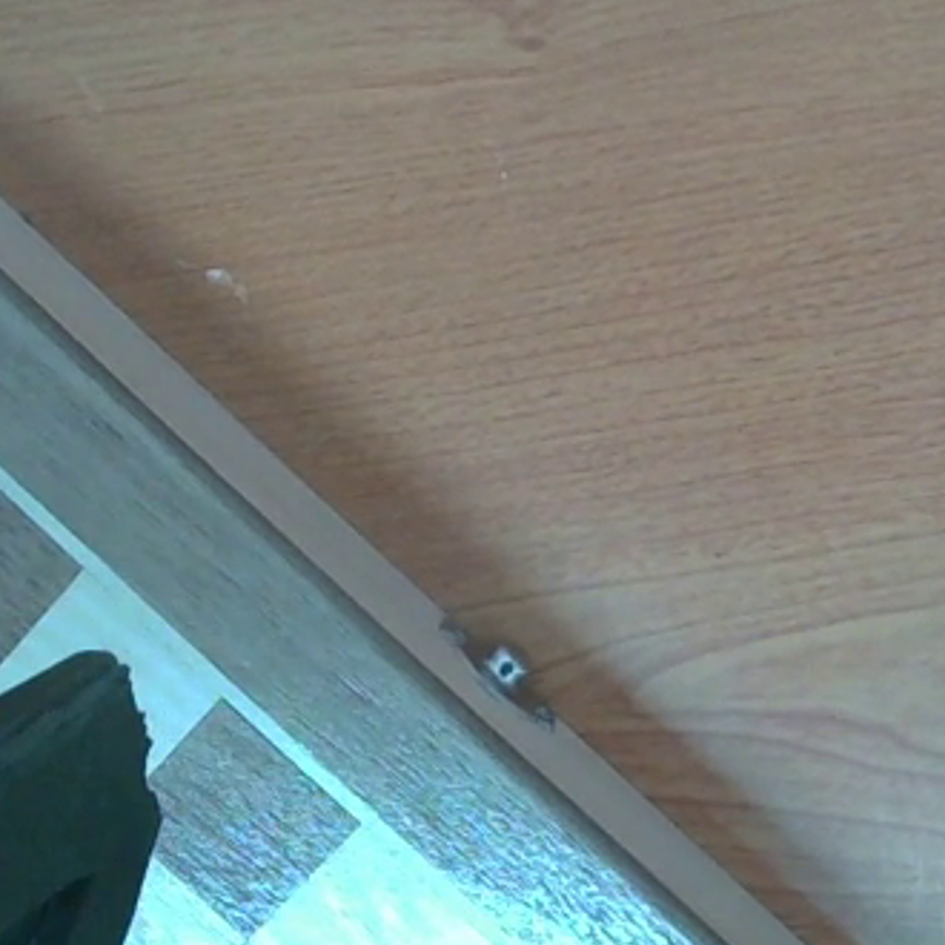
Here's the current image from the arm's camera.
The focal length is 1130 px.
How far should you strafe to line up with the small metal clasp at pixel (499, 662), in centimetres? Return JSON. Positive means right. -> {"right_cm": -1.7}
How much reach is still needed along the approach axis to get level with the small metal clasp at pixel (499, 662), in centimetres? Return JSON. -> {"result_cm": 8.1}
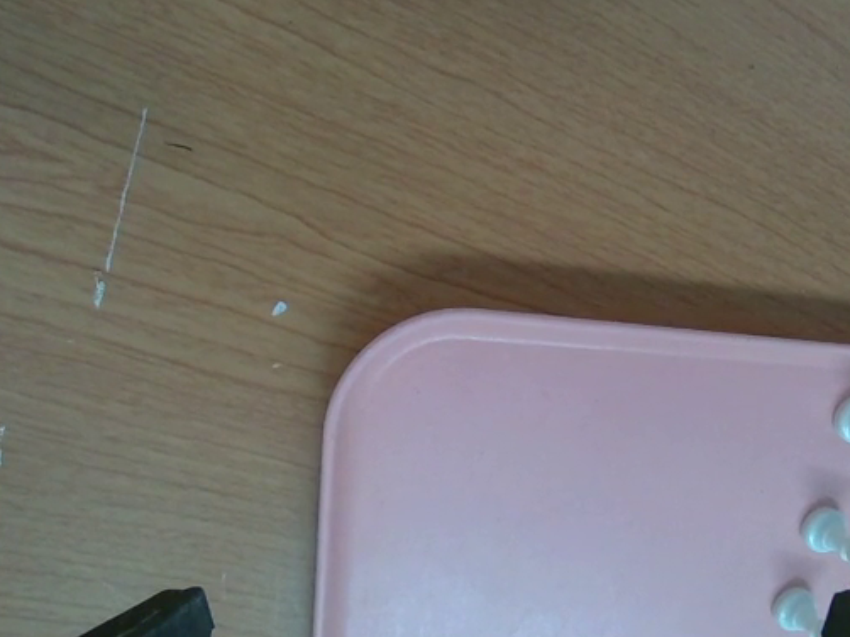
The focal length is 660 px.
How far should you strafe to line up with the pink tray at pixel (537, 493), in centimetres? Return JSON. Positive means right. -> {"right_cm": 0.6}
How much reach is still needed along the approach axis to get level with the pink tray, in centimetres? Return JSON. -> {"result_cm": 9.4}
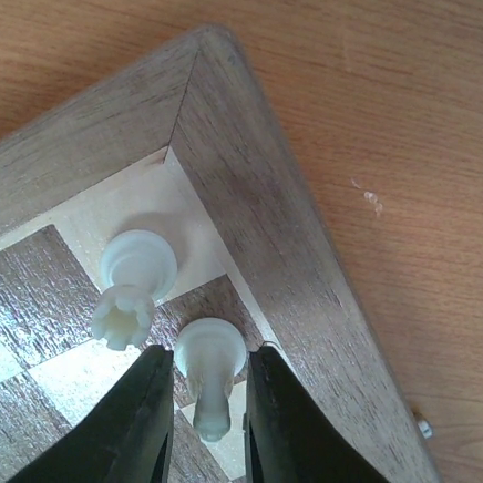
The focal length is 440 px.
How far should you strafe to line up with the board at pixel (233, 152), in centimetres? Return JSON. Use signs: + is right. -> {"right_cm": 0.4}
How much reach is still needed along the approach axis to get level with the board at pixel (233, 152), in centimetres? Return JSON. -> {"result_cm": 2.1}
